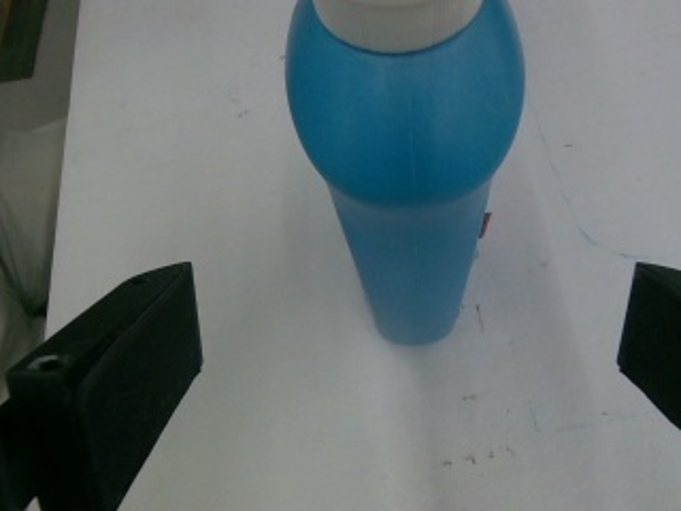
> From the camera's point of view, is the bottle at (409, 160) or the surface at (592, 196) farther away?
the surface at (592, 196)
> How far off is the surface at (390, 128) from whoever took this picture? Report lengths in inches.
3.5 inches
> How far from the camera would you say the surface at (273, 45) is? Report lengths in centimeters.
32.1 centimeters
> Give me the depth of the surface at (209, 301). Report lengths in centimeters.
26.0 centimeters
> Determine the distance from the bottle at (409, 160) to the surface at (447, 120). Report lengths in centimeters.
1.0 centimeters
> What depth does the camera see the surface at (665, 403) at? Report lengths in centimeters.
8.1 centimeters
